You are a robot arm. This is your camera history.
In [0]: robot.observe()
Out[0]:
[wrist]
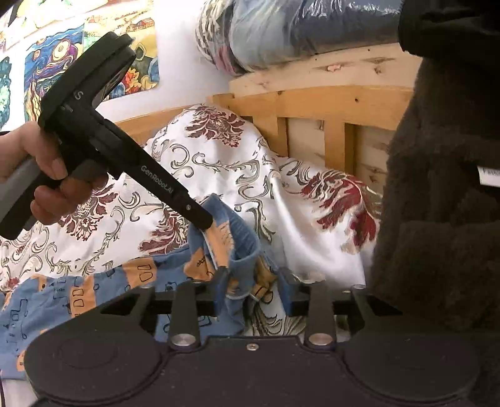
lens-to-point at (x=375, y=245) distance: 13 cm
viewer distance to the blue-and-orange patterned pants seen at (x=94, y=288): 24 cm
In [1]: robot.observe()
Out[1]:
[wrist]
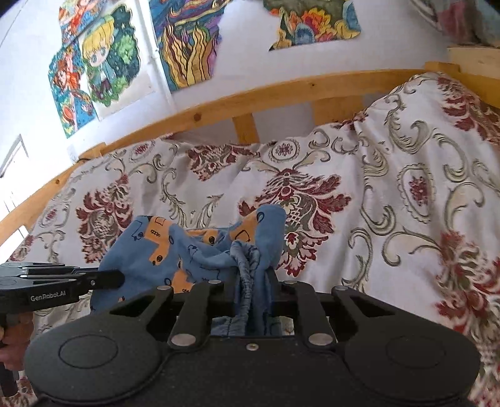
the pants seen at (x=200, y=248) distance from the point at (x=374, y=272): 18 cm
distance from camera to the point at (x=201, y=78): 54 cm
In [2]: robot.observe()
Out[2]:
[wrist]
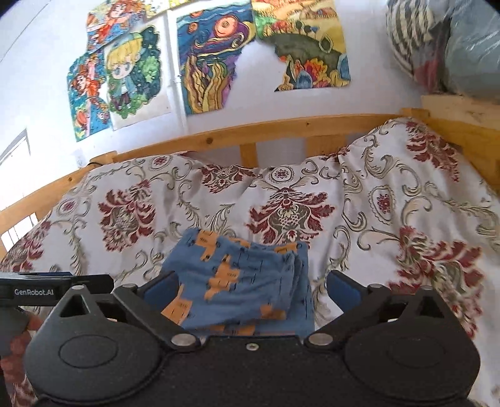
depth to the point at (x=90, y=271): 37 cm
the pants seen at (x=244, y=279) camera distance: 31 cm
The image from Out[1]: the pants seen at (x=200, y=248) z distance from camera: 16 cm
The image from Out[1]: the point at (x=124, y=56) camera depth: 52 cm
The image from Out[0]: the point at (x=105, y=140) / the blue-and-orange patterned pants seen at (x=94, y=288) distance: 21 cm
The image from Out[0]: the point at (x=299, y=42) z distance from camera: 30 cm
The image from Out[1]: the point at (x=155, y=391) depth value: 4 cm
